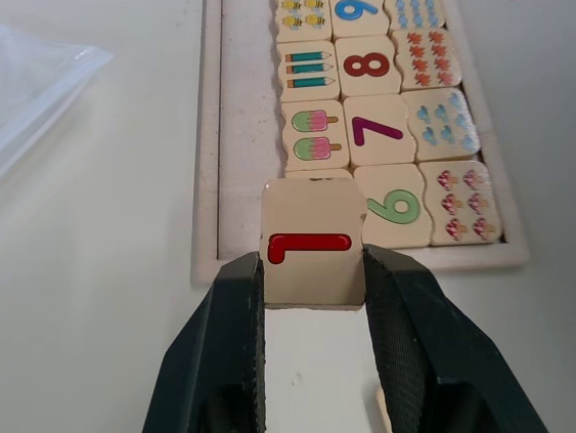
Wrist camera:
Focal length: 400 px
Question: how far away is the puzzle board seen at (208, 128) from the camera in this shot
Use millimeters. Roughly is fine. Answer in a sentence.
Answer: The puzzle board seen at (208, 128) sits about 183 mm away.

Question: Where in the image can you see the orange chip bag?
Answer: I don't see the orange chip bag anywhere in the frame.

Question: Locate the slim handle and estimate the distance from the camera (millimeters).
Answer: The camera can't see the slim handle from here.

